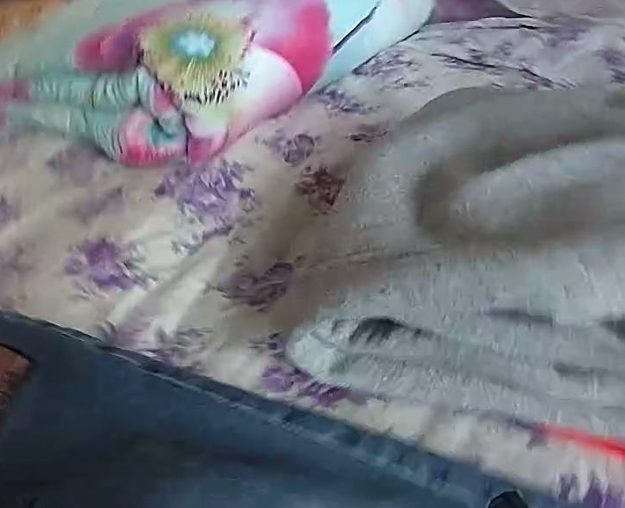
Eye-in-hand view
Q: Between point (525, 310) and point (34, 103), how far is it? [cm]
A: I get 51.8 cm.
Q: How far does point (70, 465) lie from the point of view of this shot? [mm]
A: 195 mm from the camera.
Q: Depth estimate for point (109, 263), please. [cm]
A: About 32.0 cm from the camera.
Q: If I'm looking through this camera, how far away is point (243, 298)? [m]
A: About 0.303 m.
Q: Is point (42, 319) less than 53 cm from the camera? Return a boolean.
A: True
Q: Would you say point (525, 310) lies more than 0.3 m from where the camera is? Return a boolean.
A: False
